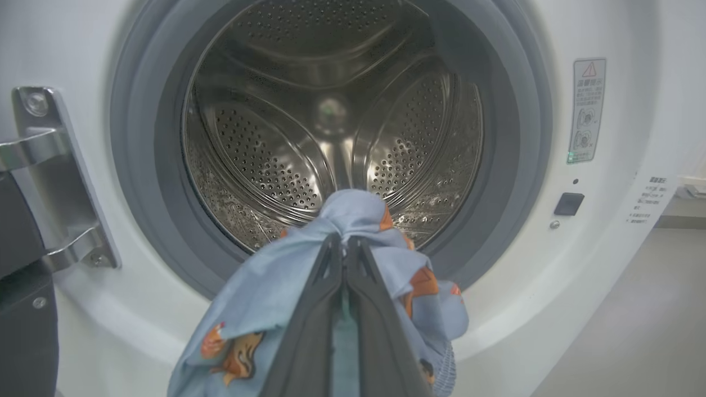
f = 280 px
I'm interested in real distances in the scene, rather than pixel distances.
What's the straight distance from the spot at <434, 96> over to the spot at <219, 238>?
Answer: 17.2 inches
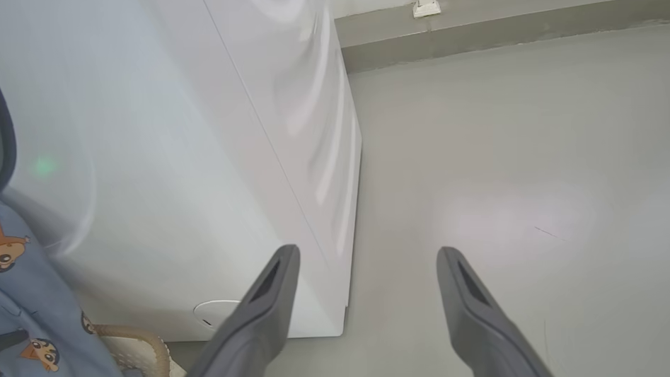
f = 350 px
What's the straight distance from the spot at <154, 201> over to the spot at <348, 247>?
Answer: 11.0 inches
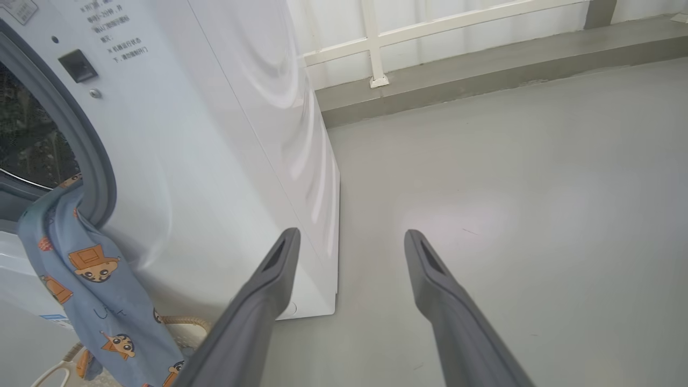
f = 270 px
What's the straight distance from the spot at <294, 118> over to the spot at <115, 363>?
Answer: 16.7 inches
